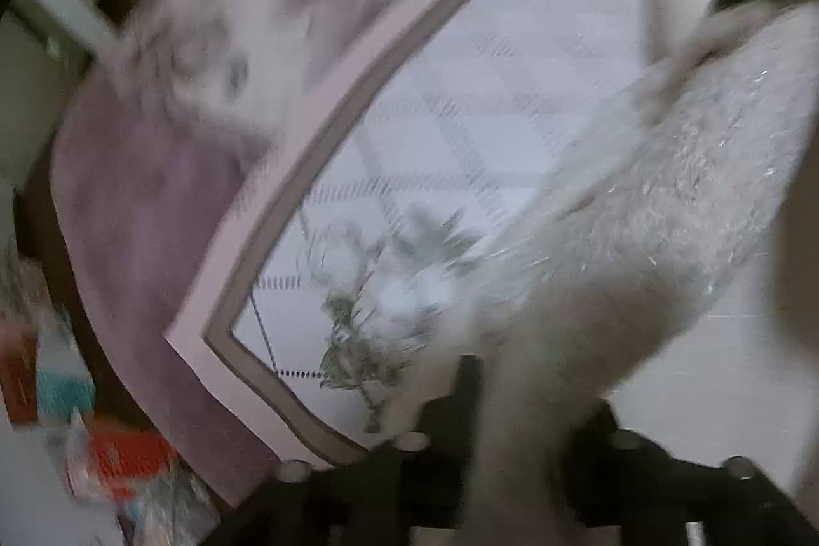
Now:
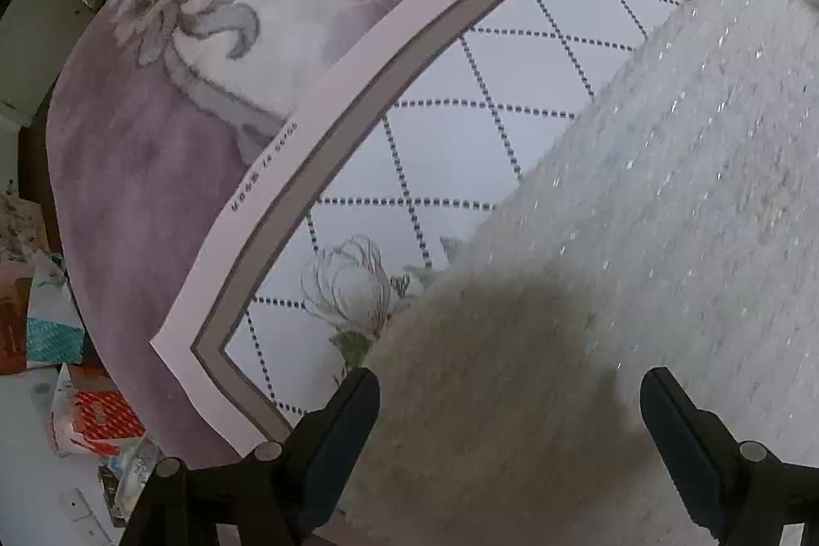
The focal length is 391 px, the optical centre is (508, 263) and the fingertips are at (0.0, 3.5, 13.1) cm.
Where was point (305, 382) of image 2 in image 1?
[302, 347]
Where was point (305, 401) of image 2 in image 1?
[302, 364]
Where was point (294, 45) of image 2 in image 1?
[277, 77]
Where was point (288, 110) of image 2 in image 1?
[276, 130]
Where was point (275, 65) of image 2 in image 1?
[263, 96]
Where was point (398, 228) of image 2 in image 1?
[371, 212]
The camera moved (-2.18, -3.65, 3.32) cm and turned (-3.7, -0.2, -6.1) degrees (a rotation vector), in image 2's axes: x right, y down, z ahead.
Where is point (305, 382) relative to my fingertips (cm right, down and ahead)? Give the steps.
In image 1: (302, 347)
Lens distortion: too large to triangulate
Estimated depth ≈ 17.1 cm
Right of the camera ≈ -10.2 cm
Down from the camera ≈ 6.0 cm
From the fingertips = (right, down, depth) - fingertips = (-10.2, 6.0, 17.1) - (0.0, 3.5, 13.1) = (-10.2, 2.5, 4.0) cm
Between the fingers? no
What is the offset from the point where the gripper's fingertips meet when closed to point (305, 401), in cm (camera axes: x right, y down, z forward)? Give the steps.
In image 1: (302, 364)
Lens distortion: too large to triangulate
Estimated depth ≈ 17.0 cm
Right of the camera ≈ -10.3 cm
Down from the camera ≈ 7.0 cm
From the fingertips = (right, down, depth) - fingertips = (-10.3, 7.0, 17.0) - (0.0, 3.5, 13.1) = (-10.3, 3.5, 3.9) cm
Between the fingers? no
